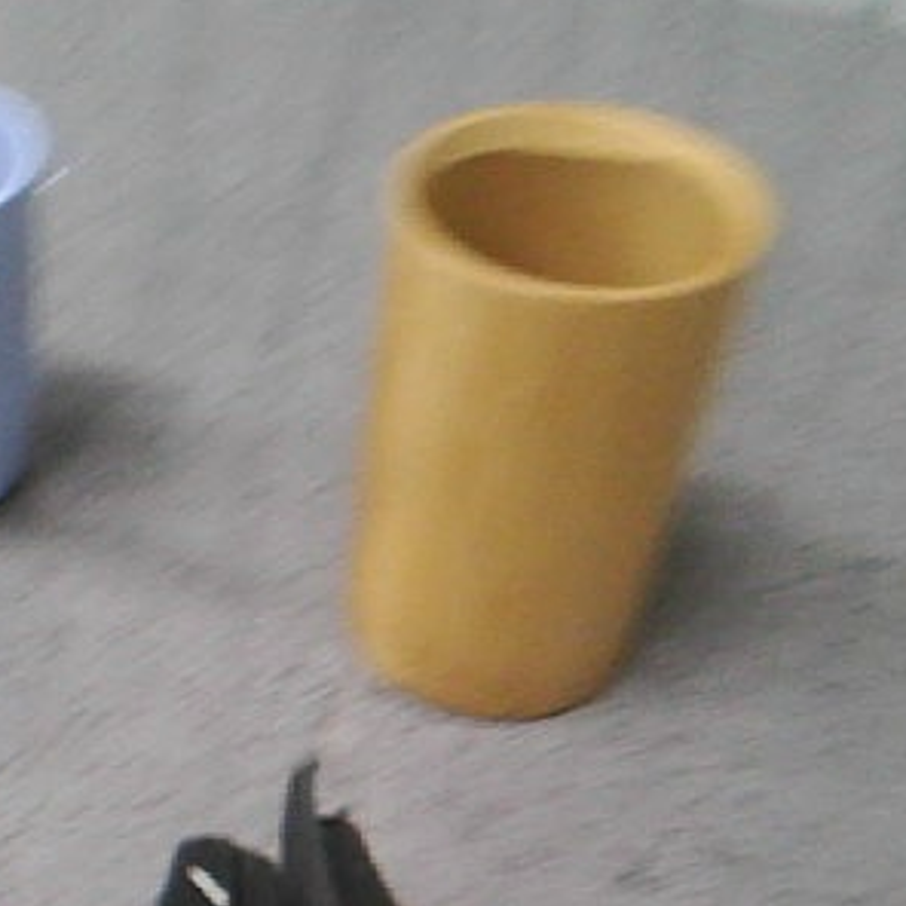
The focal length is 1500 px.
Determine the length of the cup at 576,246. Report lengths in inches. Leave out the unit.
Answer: 5.9
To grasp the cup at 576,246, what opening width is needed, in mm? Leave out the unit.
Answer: 74
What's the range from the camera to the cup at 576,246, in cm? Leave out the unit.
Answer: 37.4
